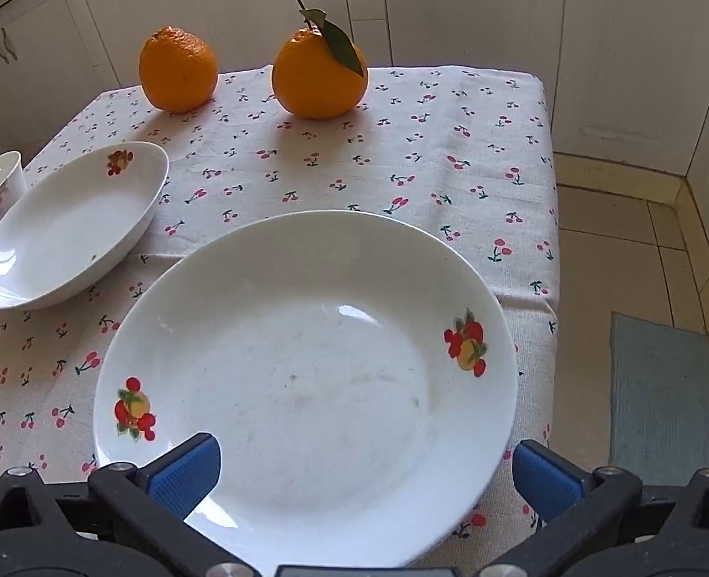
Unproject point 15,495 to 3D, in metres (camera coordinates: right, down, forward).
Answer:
(-0.066, 0.037, 0.065)

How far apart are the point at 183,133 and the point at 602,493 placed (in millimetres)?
438

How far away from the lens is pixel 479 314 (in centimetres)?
18.9

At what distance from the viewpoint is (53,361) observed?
9.82 inches

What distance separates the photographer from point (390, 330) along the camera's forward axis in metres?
0.225

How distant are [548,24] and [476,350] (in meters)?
0.924

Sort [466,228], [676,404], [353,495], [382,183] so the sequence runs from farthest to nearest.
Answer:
[676,404] → [382,183] → [466,228] → [353,495]

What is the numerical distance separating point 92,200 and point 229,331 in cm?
22.5

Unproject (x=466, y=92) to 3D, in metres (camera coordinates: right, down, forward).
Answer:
(0.099, -0.180, 0.388)

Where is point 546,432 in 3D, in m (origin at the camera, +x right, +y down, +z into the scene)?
(0.086, 0.063, 0.189)

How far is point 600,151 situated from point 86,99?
1527 millimetres

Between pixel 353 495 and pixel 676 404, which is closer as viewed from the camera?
pixel 353 495

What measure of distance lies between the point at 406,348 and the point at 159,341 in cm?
12.3

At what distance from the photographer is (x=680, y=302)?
830 millimetres

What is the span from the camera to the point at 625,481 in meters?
0.079

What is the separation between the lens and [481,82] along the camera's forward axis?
1.314 feet

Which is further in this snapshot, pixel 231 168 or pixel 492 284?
pixel 231 168

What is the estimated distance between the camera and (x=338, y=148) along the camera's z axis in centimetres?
34.9

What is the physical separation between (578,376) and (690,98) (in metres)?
0.697

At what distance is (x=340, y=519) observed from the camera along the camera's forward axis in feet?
0.541

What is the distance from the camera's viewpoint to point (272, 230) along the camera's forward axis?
23.7 centimetres

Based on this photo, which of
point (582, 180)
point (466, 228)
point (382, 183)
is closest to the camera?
point (466, 228)

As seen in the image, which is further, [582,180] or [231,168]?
[582,180]
